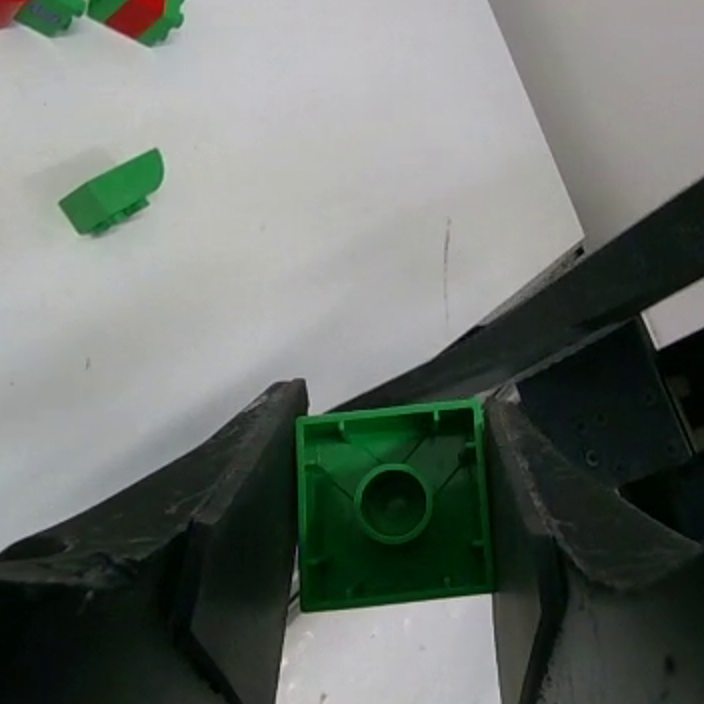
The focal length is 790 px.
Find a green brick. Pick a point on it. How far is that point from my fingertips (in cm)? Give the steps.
Where the fingertips would meet: pixel (393, 409), depth ≈ 14.9 cm
Green brick: pixel (393, 483), depth ≈ 13.6 cm
Forward = object depth − fingertip depth = 13.6 − 14.9 = -1.3 cm
Right of the fingertips ≈ 0.0 cm
Down from the fingertips ≈ 1.1 cm
Straight-line distance = √(forward² + right² + down²) = √((-1.3)² + 0.0² + 1.1²) = 1.7 cm
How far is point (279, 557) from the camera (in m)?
0.121
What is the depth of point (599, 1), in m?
0.755
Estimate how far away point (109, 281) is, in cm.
40.3
